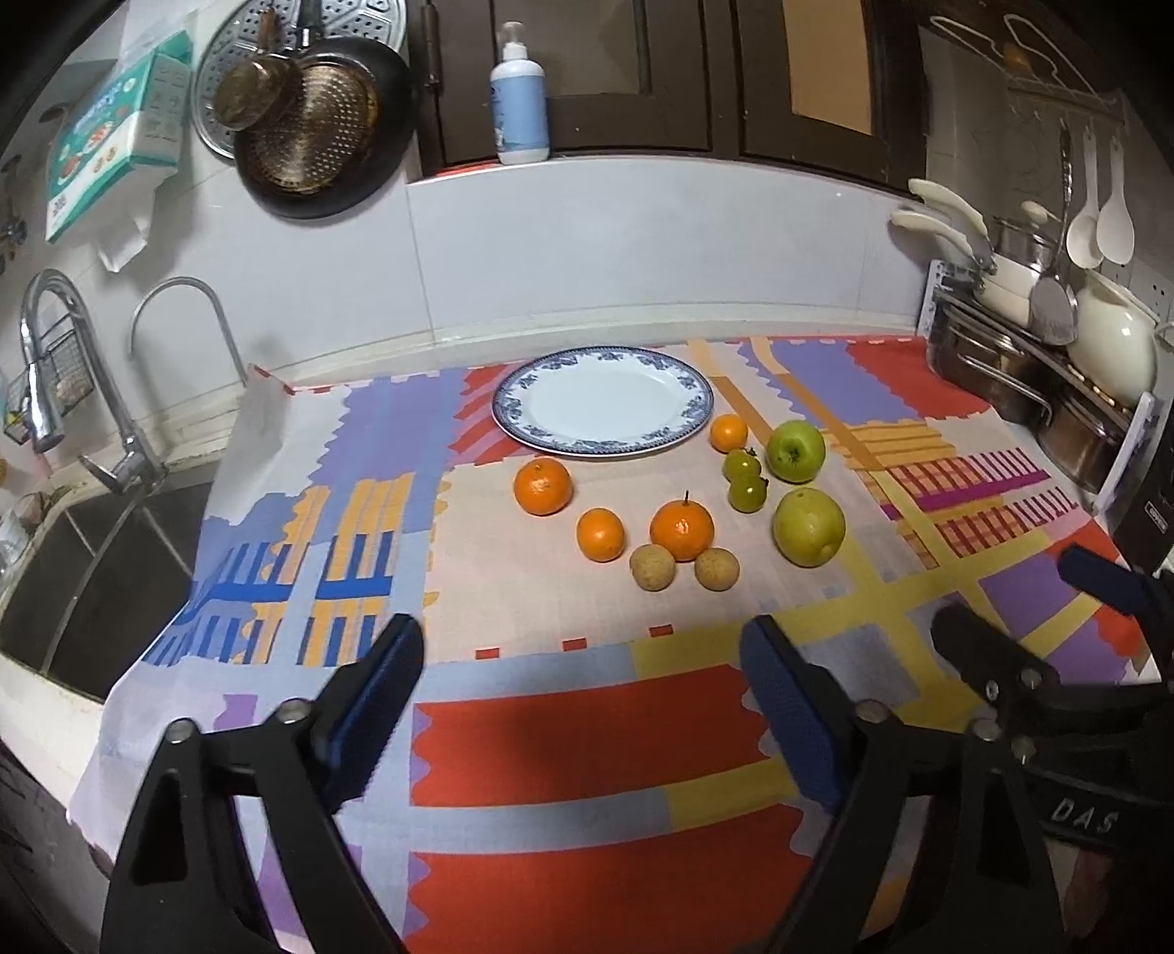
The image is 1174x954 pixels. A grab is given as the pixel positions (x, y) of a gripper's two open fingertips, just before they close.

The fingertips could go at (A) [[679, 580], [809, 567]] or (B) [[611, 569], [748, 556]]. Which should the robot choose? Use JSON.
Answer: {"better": "B", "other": "blocked"}

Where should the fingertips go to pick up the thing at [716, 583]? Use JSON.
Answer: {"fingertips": [[608, 569], [744, 550]]}

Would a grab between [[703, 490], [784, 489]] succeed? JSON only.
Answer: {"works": true}

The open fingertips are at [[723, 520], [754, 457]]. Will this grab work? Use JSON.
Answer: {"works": false, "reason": "blocked"}

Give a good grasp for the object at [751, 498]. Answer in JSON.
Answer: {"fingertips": [[711, 487], [776, 489]]}

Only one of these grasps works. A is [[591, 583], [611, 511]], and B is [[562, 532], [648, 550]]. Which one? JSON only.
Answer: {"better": "A", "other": "blocked"}

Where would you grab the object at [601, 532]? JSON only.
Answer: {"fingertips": [[564, 548], [636, 541]]}

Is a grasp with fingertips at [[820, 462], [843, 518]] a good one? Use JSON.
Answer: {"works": false, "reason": "finger_hits_object"}

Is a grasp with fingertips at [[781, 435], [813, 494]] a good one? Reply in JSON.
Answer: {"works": true}

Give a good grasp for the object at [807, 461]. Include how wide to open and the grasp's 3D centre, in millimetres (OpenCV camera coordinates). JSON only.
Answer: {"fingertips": [[756, 455], [828, 468]], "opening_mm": 62, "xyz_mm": [170, -30, 335]}

